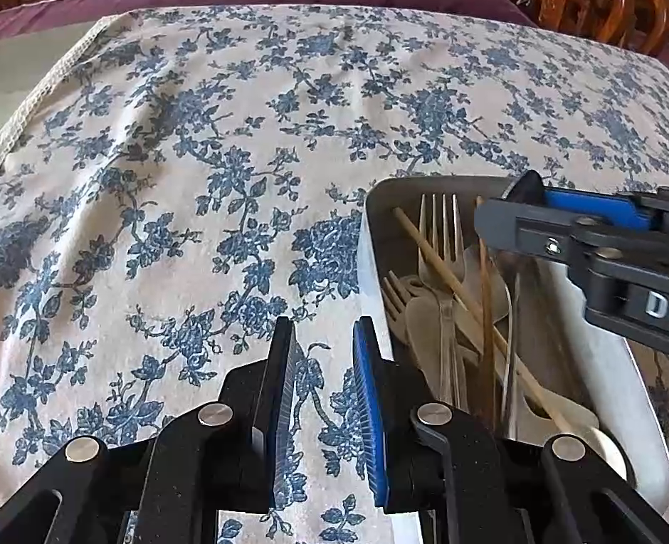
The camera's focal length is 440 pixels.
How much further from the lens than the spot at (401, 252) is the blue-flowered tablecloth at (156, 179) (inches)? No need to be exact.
2 inches.
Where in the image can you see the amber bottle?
Not in view.
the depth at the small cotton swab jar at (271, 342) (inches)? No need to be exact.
Not found.
